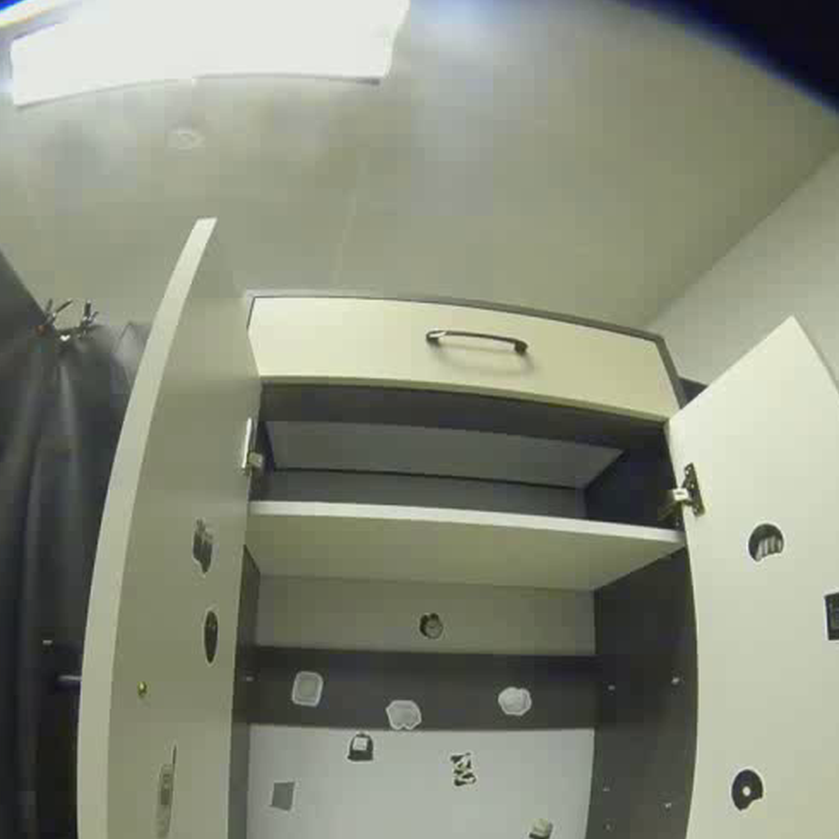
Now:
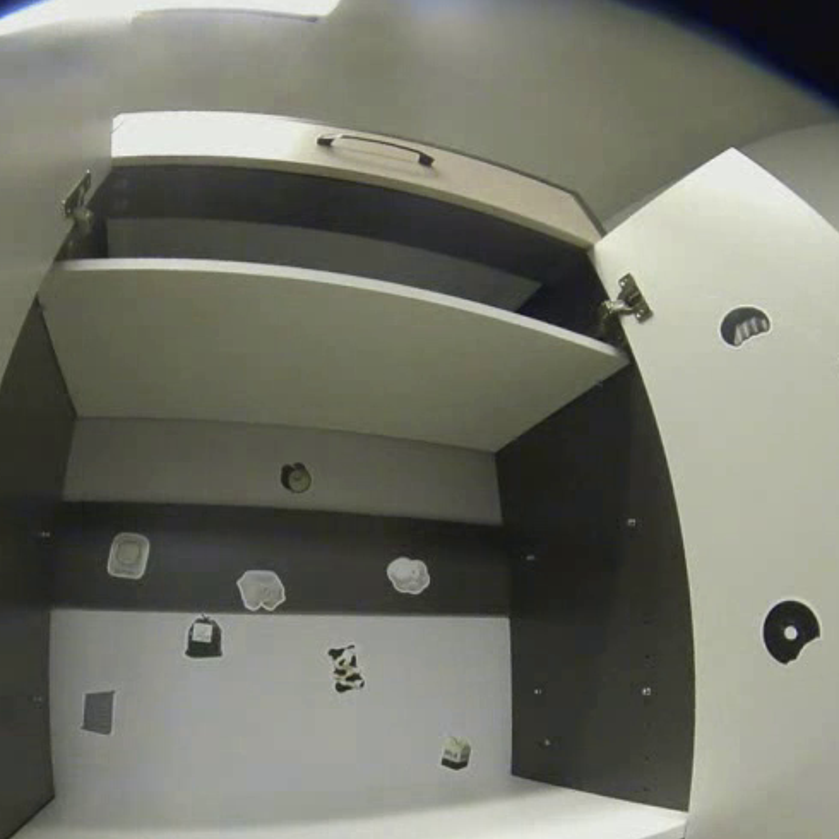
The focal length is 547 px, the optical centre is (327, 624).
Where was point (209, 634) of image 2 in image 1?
[365, 745]
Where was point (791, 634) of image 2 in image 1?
[747, 792]
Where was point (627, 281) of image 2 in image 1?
[690, 470]
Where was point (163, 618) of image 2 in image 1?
[331, 733]
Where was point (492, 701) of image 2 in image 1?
[574, 792]
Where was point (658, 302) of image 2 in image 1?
[709, 499]
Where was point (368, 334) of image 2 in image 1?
[480, 543]
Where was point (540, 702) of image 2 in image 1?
[607, 797]
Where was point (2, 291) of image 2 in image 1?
[226, 580]
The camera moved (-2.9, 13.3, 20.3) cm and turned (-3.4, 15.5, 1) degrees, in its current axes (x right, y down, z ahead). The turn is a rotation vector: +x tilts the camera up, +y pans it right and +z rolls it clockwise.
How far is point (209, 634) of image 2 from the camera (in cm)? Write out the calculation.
Same point in image 1: (365, 745)
Lens distortion: too large to triangulate
Depth by eye: about 51.9 cm
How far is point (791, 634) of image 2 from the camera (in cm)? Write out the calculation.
Same point in image 1: (747, 792)
Lens distortion: too large to triangulate
Depth by eye: about 25.7 cm
